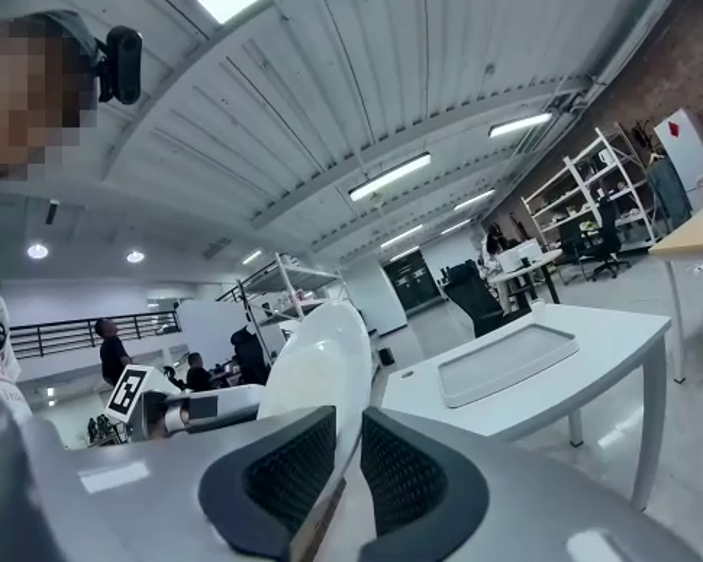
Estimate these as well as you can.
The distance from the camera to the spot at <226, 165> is 168.6 cm.
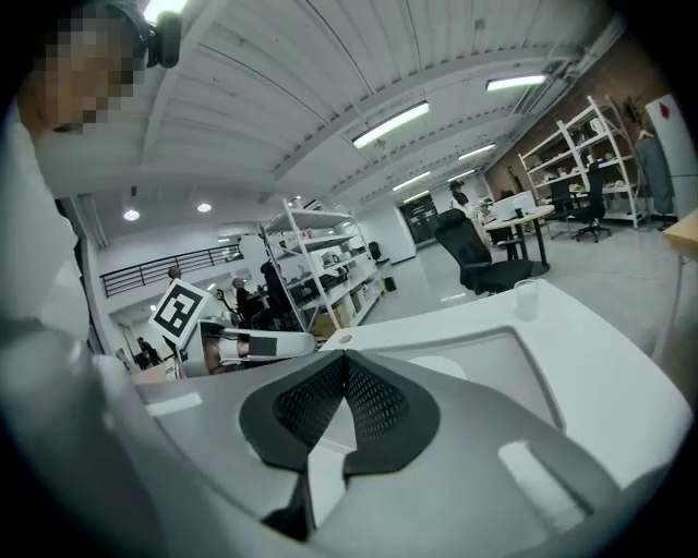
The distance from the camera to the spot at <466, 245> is 122.3 cm.
